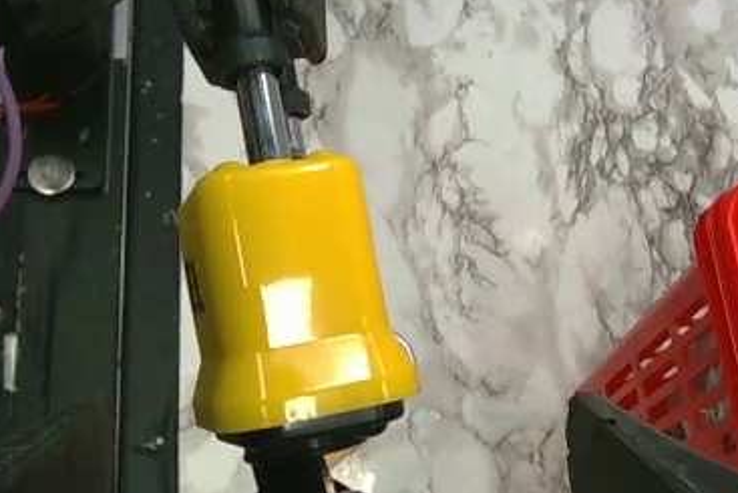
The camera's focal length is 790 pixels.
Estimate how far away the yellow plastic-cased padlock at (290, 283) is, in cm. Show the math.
True span ≈ 3.5 cm
Opposite edges: (273, 161), (310, 420)
Apparent span = √((310 - 273)² + (420 - 161)²) = 262 px
Depth = focal length · true span / apparent span = 790 · 3.5 / 262 = 10.6 cm
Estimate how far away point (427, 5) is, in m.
0.637
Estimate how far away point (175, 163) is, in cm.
55.3
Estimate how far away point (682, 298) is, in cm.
37.3
